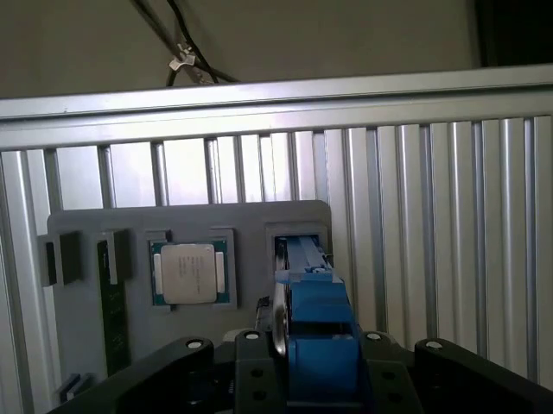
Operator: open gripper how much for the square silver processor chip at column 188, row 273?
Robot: approx. 4cm
